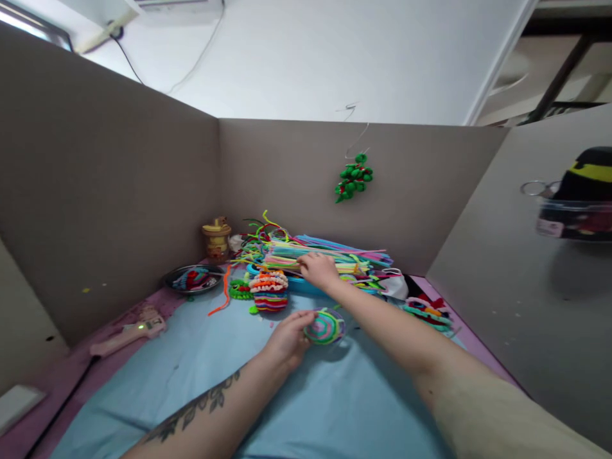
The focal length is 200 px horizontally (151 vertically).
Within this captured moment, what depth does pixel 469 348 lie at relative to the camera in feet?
1.60

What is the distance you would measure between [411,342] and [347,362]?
7.05 inches

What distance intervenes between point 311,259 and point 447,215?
2.038ft

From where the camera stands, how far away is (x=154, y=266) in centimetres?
57.7

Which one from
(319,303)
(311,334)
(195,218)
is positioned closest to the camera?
(311,334)

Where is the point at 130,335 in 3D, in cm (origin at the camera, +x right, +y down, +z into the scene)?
(-32.4, 26.2, 34.2)

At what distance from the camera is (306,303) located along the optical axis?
0.53 m

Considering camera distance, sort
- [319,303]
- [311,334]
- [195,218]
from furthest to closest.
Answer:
[195,218], [319,303], [311,334]

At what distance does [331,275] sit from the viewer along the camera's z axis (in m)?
0.46

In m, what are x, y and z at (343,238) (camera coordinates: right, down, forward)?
(0.149, 0.049, 0.841)

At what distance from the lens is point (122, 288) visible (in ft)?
1.72

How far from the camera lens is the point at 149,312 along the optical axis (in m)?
0.41

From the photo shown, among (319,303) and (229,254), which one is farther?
(229,254)

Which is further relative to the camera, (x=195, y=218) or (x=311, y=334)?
(x=195, y=218)

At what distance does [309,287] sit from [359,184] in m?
0.42

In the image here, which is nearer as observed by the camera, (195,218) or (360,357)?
(360,357)

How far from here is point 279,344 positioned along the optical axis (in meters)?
0.31

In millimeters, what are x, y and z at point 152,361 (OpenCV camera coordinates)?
(-264, 303, 322)

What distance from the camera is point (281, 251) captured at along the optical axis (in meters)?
0.57

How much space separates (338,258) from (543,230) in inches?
15.83

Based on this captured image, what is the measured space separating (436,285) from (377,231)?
297 millimetres

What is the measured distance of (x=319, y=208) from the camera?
793mm

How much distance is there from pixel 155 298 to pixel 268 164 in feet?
2.04
